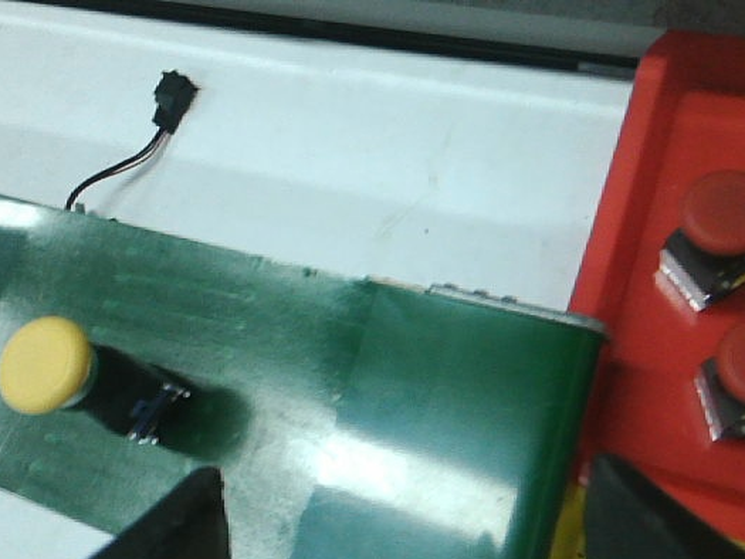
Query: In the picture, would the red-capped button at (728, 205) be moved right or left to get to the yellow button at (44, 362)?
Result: Left.
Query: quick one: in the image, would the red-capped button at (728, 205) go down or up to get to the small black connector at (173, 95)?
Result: Up.
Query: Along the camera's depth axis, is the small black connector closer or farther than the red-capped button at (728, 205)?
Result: Farther.
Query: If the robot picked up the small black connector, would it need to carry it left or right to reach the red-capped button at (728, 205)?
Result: Right.
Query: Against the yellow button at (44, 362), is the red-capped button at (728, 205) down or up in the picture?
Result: Up.
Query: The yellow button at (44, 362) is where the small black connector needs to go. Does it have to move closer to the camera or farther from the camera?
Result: Closer.
